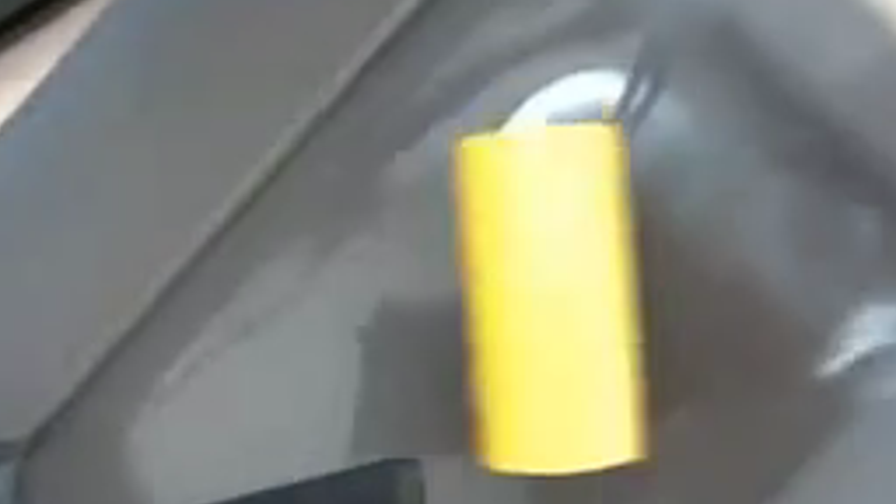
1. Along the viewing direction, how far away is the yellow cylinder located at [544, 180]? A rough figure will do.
20 centimeters
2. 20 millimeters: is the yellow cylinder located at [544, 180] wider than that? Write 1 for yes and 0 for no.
1
